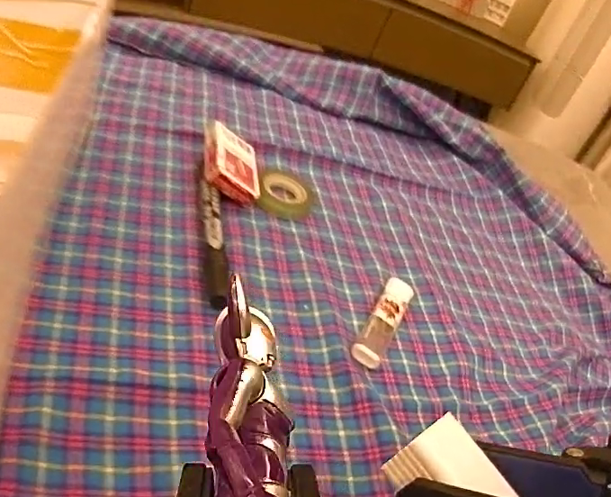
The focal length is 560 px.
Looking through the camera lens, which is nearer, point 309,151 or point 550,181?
point 309,151

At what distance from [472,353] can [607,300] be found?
23.7 centimetres

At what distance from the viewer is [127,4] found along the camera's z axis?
1.34 metres

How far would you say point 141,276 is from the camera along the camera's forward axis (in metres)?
0.31

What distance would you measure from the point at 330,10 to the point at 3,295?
1466 mm

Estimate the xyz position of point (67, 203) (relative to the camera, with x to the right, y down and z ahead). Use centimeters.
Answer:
(-15.1, -3.3, 33.2)

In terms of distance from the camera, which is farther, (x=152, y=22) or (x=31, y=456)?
(x=152, y=22)

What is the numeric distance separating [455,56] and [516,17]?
50.7 centimetres

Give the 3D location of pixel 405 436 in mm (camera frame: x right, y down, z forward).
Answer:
(57, 103, 294)

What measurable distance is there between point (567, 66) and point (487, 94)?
0.31m

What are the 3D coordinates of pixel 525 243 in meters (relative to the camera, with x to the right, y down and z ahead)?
(0.210, -0.010, 0.503)

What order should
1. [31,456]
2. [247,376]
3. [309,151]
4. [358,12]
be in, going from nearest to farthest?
1. [247,376]
2. [31,456]
3. [309,151]
4. [358,12]

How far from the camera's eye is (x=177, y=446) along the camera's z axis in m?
0.24

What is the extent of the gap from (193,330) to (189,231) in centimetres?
8.2

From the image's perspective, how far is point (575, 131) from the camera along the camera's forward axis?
1796 millimetres

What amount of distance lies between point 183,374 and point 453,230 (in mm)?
296

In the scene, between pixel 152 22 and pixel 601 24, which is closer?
pixel 152 22

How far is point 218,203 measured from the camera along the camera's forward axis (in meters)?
0.36

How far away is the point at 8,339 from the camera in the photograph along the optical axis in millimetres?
208

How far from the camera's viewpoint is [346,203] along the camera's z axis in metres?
0.45

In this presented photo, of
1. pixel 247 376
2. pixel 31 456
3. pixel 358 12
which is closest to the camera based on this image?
pixel 247 376

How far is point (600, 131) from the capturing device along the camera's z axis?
1.86 m

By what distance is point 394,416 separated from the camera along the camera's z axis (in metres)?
0.30
